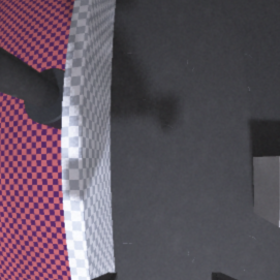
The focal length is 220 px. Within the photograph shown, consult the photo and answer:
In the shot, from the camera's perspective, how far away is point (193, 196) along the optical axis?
306mm

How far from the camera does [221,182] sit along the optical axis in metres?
0.30

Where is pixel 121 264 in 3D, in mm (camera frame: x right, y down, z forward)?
(-31, 189, 305)

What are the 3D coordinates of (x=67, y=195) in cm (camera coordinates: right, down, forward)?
(-6.8, 5.0, 19.6)

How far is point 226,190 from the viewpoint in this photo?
11.93 inches

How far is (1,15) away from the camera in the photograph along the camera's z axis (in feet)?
4.23

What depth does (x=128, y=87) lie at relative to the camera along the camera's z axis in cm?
32.9

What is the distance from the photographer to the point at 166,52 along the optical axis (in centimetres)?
33.0

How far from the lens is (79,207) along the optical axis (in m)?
0.19

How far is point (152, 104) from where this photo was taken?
0.32m

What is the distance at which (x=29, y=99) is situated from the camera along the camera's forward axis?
261 millimetres
